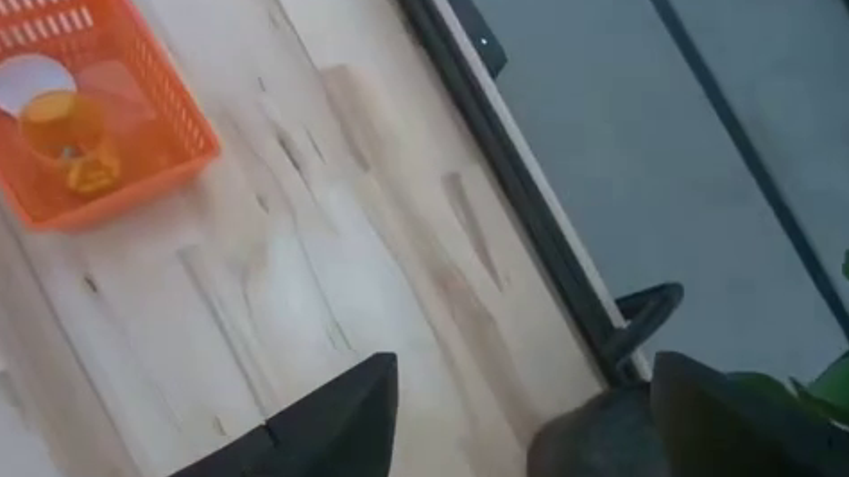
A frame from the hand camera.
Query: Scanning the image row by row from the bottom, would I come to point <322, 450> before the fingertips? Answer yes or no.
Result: Yes
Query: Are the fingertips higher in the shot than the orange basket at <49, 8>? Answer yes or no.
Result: No
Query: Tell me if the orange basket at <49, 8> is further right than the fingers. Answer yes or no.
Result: No
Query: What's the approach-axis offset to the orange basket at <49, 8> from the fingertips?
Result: 30.3 cm
